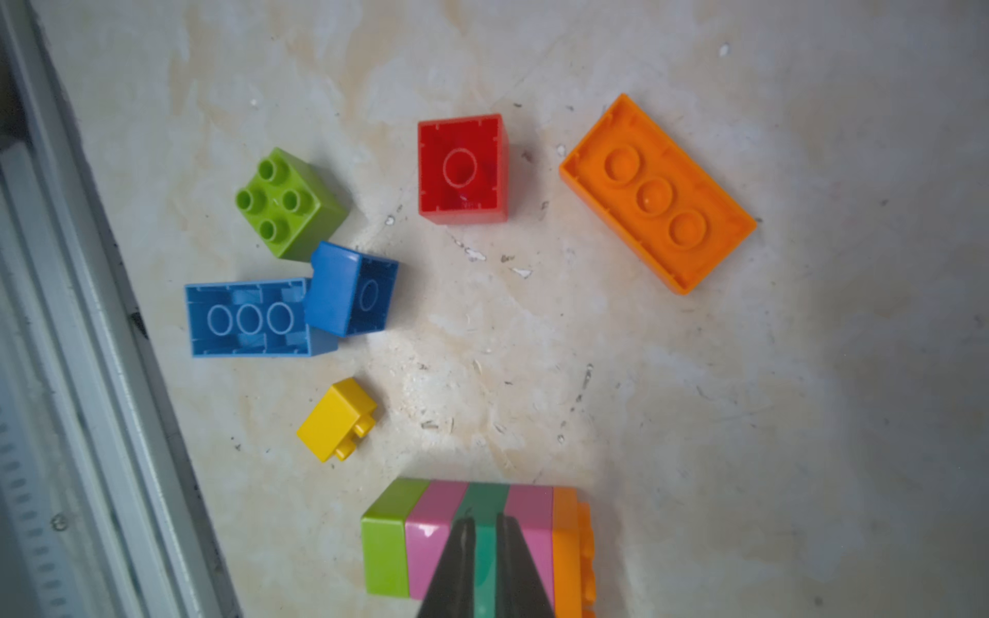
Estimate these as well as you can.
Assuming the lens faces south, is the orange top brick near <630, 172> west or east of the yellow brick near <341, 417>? west
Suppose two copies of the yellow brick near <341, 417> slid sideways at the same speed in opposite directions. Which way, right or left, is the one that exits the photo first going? left
